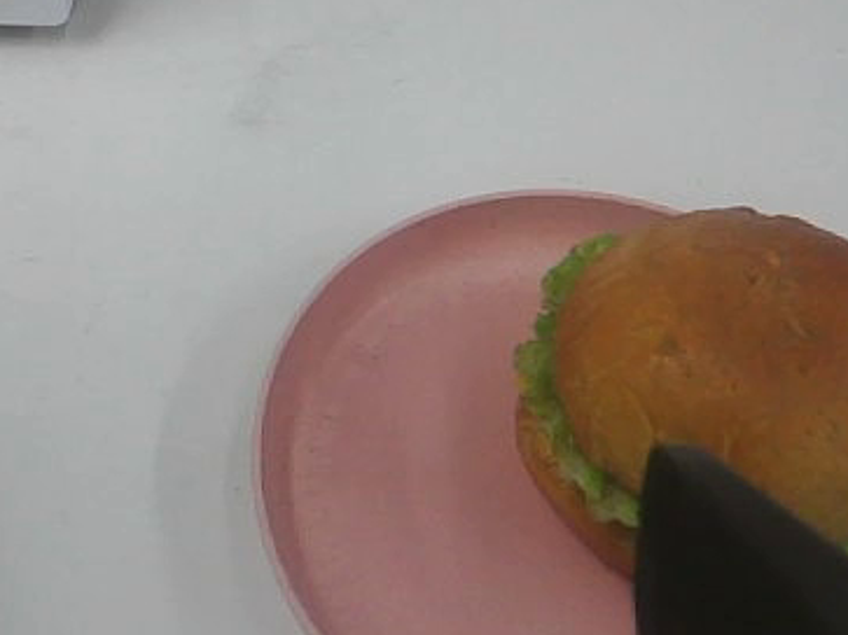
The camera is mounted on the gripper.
1. Between the round pink plate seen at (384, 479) and the burger, which lies closer to the gripper fingers?
the burger
